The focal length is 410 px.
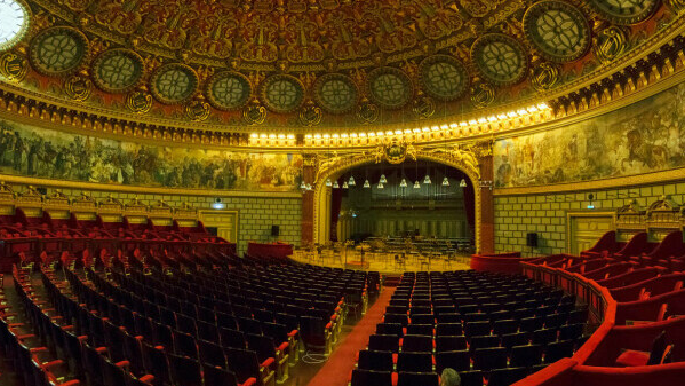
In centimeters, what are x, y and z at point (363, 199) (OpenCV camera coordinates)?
(181, 65, 3791)

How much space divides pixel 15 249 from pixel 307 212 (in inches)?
682

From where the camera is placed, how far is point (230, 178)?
28.2 meters

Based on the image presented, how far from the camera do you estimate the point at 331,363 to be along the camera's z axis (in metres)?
7.30

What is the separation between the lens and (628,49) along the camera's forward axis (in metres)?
16.9

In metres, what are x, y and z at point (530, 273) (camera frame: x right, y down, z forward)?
(7.23, 3.11, 16.32)

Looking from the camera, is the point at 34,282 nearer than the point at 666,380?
No

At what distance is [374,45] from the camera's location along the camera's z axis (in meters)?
25.2

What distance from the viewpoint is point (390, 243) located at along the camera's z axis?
3155 centimetres

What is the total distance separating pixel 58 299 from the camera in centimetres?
780

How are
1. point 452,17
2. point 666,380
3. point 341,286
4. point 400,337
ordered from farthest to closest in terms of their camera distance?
point 452,17 → point 341,286 → point 400,337 → point 666,380

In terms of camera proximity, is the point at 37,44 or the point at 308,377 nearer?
the point at 308,377

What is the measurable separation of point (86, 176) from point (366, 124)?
18.1m

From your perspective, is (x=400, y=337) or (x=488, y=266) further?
(x=488, y=266)

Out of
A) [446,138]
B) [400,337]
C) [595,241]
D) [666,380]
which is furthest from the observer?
[446,138]

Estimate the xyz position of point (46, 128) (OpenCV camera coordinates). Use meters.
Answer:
(-16.59, -3.58, 21.58)

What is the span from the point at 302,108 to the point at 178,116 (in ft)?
28.0

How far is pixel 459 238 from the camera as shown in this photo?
34038 mm

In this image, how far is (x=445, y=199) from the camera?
3517 centimetres

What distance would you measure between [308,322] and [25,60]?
2234 centimetres

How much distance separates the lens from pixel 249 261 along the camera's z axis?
58.9 feet

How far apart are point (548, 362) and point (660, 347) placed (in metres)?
1.41

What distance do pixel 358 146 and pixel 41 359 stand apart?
2355 centimetres
